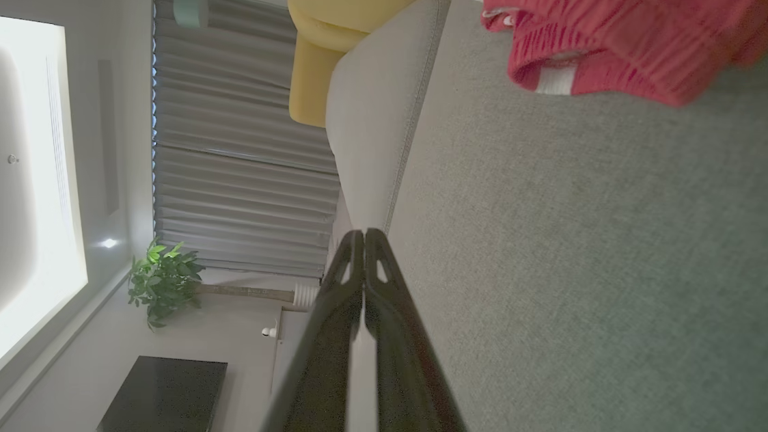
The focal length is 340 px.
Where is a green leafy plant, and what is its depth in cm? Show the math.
Location: (164, 275)
Endpoints: (162, 327), (167, 248)
Span in pixels = √((167 - 162)² + (327 - 248)²) = 79 px
True span ≈ 79.6 cm
Distance = focal length × true span / span in pixels = 340 × 79.6 / 79 = 342.6 cm
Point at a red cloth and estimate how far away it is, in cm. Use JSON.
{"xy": [668, 9], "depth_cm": 8.5}
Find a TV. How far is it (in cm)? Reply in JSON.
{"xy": [167, 396], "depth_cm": 241.2}
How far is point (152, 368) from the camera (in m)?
2.594
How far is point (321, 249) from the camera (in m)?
4.247
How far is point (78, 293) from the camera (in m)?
2.943
